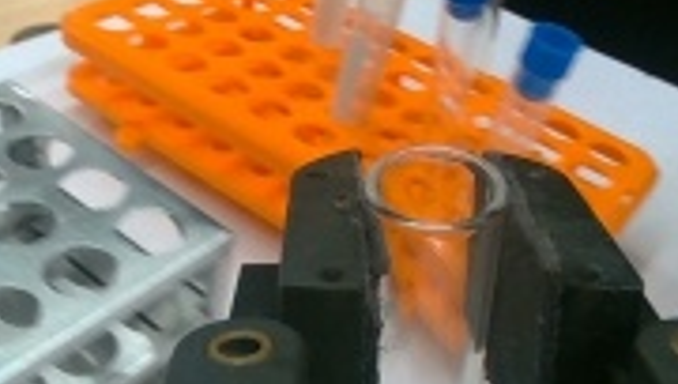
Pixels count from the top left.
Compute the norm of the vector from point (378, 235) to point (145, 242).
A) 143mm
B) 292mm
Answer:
A) 143mm
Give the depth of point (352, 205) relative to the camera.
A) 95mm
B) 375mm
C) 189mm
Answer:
A) 95mm
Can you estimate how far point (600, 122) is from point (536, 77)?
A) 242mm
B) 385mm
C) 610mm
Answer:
A) 242mm
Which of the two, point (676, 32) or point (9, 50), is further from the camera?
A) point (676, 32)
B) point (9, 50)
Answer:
A) point (676, 32)
